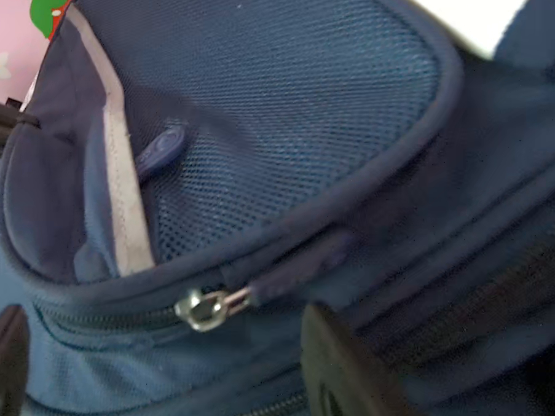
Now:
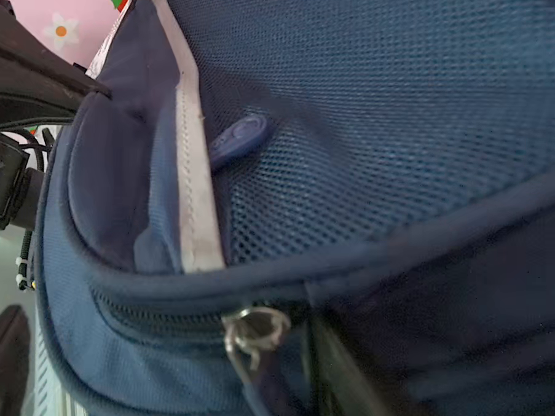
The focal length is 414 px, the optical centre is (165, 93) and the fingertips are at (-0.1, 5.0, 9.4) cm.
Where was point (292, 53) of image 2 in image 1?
[203, 68]
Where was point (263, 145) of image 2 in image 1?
[182, 154]
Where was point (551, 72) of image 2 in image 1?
[390, 69]
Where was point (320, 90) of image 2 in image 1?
[227, 98]
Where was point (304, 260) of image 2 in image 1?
[218, 248]
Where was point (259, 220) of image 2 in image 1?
[181, 221]
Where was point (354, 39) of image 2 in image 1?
[250, 51]
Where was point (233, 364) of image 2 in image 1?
[171, 350]
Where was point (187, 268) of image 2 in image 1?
[123, 272]
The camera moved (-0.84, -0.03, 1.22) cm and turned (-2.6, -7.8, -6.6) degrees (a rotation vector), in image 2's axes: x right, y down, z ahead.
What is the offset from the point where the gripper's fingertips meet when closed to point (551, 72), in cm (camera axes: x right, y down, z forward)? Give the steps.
In image 1: (390, 69)
Lens distortion: small
With the camera's turn undone = (390, 69) rotated by (2.6, 7.8, 6.6) degrees = (473, 79)
Parallax in x = 473 - 551 = -78 px
Pixels from centre = 473 - 165 = 308 px
Depth = (focal length · move right - pixels from centre · move ahead) / parallax = (414 · (-0.84) - 308 · 1.22) / (-78) = (-347.76 - 375.76) / (-78) = -723.52 / (-78) = 9.3 cm
Right of the camera = (x - centre x) · depth / focal length = (551 - 165) · 9.3 / 414 = 8.7 cm
Down from the camera = (y - centre y) · depth / focal length = (72 - 93) · 9.3 / 414 = -0.5 cm
Offset = (right, down, depth) - fingertips = (8.7, -0.5, 9.3) - (-0.1, 5.0, 9.4) = (8.8, -5.5, -0.1) cm
Between the fingers? no
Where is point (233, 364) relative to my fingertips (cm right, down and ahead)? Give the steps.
In image 1: (171, 350)
Lens distortion: small
With the camera's turn undone = (171, 350) rotated by (2.6, 7.8, 6.6) degrees = (199, 328)
Parallax in y = 328 - 364 = -36 px
Pixels from centre = 328 - 93 = 235 px
Depth = (focal length · move down - pixels from centre · move ahead) / parallax = (414 · (-0.03) - 235 · 1.22) / (-36) = (-12.42 - 286.7) / (-36) = -299.12 / (-36) = 8.3 cm
Right of the camera ≈ 1.4 cm
Down from the camera ≈ 5.1 cm
Offset = (right, down, depth) - fingertips = (1.4, 5.1, 8.3) - (-0.1, 5.0, 9.4) = (1.5, 0.1, -1.1) cm
Between the fingers? yes
